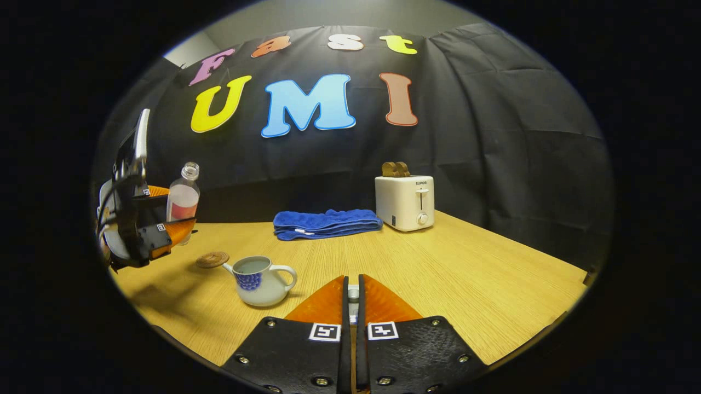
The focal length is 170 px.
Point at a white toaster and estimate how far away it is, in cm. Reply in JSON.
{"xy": [404, 203], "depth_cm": 45.2}
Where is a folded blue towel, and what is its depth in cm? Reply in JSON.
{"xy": [327, 223], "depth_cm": 51.9}
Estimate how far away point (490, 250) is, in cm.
27.1
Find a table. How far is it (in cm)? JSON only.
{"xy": [465, 284], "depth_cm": 19.1}
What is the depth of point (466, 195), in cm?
62.7
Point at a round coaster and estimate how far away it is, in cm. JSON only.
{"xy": [212, 259], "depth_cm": 29.8}
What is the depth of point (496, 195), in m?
0.505
